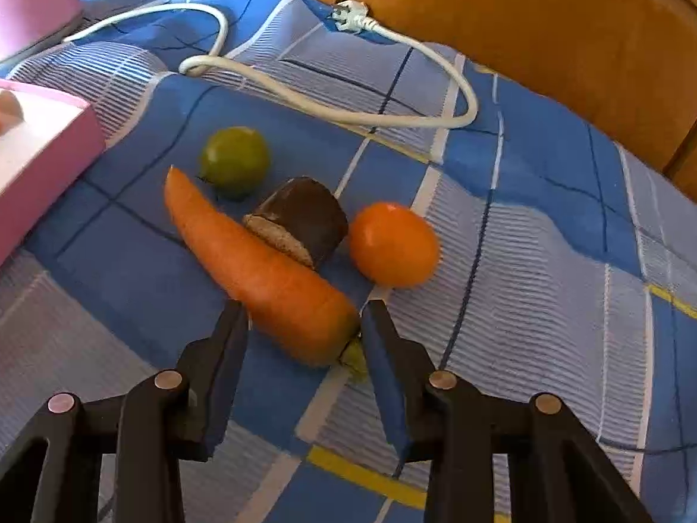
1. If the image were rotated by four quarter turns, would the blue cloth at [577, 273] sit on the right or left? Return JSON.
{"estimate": "right"}
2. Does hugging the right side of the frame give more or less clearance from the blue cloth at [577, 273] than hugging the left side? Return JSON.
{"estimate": "less"}
